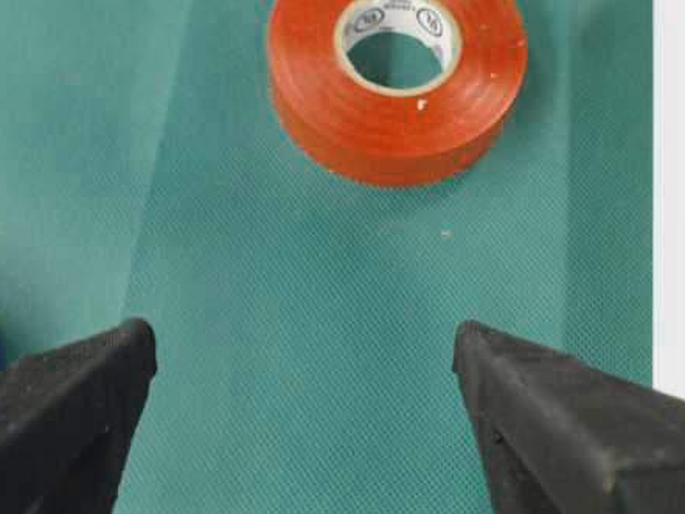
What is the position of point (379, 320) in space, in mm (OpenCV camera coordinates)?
(10, 17, 275)

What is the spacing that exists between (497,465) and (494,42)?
0.583ft

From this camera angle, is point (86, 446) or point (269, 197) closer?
point (86, 446)

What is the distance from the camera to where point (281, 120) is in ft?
0.957

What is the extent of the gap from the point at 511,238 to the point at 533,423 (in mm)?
176

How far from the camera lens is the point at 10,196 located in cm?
28.4

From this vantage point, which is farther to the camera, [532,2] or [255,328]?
[532,2]

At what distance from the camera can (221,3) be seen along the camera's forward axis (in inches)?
12.34

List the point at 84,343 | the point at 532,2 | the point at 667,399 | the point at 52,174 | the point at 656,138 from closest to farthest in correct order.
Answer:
the point at 667,399, the point at 84,343, the point at 656,138, the point at 52,174, the point at 532,2

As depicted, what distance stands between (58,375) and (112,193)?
0.173 m

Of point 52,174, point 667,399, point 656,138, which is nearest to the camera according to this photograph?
point 667,399

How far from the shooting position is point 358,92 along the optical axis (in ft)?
0.911

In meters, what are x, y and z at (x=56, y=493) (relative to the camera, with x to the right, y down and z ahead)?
(-0.036, 0.030, 0.124)

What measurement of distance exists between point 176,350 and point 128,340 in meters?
0.133

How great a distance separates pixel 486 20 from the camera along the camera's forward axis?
0.947ft

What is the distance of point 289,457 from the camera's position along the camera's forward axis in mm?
259

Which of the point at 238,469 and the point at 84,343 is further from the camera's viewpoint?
the point at 238,469

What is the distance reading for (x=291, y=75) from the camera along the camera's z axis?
278 mm

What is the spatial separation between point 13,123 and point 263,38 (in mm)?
78

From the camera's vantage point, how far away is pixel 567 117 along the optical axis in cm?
30.3

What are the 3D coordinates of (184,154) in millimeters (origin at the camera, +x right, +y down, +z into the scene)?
(-46, -30, 292)

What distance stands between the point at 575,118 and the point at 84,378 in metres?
0.217

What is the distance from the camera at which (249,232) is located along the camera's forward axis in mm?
284
